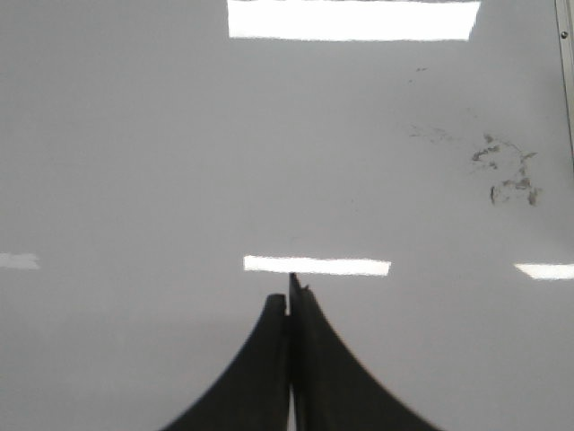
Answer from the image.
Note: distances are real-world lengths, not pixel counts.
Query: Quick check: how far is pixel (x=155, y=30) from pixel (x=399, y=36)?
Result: 204 millimeters.
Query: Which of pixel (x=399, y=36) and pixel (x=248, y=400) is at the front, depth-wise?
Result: Pixel (x=248, y=400).
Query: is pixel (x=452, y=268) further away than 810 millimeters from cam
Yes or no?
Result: No.
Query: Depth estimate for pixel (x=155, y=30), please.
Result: 372 millimeters.
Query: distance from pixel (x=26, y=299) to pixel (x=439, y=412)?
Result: 319 millimeters.
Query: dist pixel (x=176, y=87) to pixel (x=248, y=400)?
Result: 333 millimeters.
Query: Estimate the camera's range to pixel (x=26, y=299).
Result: 339 millimeters.
